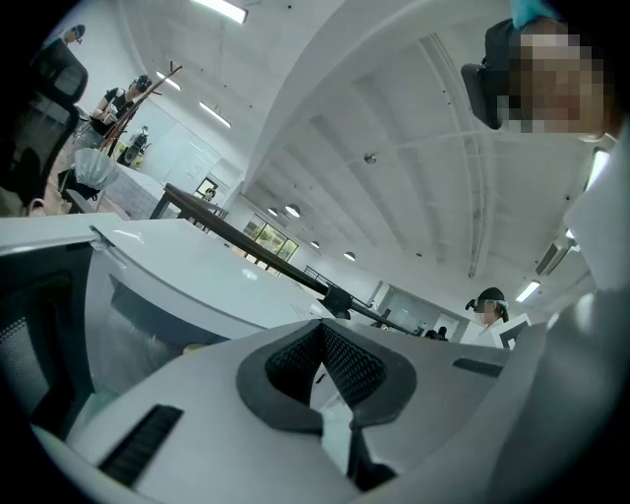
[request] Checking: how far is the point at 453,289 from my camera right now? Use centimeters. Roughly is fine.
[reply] I'd estimate 429 cm.
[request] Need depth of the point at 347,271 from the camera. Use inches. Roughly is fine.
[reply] 252 in from the camera.
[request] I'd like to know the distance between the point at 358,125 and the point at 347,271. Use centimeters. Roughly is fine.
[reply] My estimate is 533 cm.
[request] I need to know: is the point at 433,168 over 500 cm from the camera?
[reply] No.
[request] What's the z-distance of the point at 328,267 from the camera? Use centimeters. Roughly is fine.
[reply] 654 cm, roughly.
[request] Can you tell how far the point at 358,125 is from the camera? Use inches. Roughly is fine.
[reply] About 84 in.
